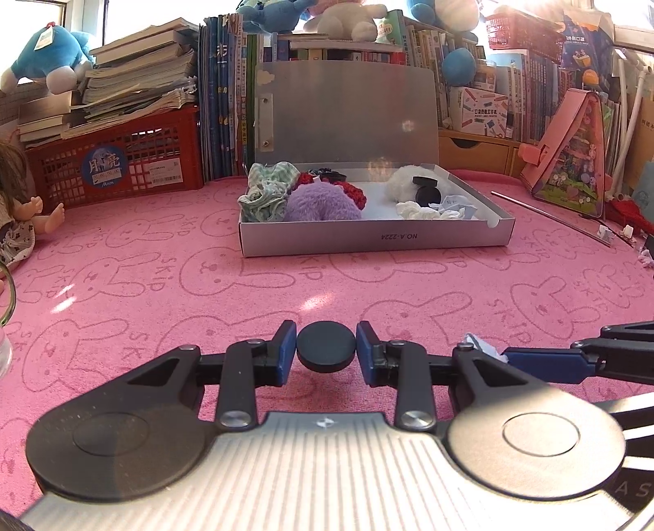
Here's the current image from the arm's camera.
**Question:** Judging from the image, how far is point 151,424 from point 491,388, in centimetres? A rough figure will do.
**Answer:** 8cm

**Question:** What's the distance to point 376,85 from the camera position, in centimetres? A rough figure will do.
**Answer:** 46cm

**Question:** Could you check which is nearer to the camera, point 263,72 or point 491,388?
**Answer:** point 491,388

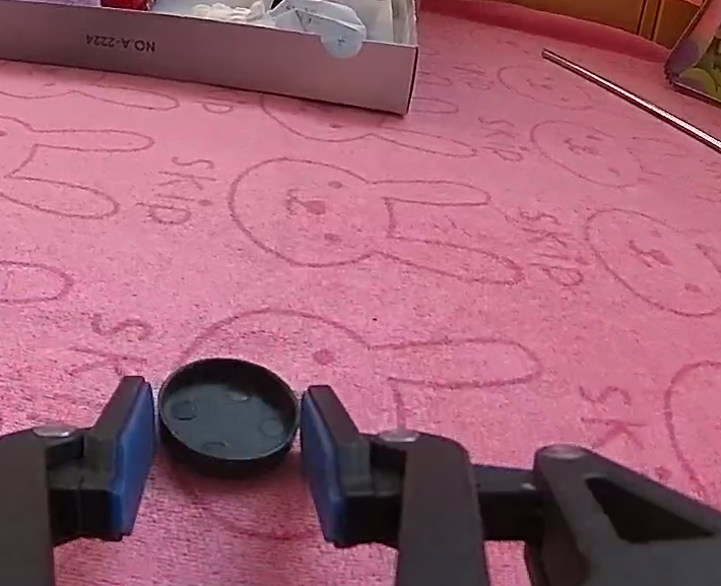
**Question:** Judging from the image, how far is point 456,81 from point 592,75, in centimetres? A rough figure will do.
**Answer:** 12cm

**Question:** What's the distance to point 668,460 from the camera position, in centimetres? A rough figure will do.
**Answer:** 19cm

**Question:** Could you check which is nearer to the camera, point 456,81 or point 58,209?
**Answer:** point 58,209

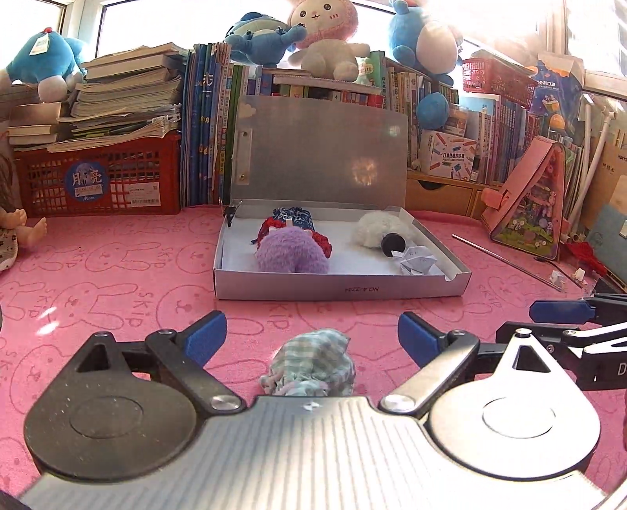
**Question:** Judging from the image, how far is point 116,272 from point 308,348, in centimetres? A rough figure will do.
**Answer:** 26cm

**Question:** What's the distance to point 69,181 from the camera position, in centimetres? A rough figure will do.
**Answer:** 39cm

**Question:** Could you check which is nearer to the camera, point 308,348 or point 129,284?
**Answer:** point 308,348

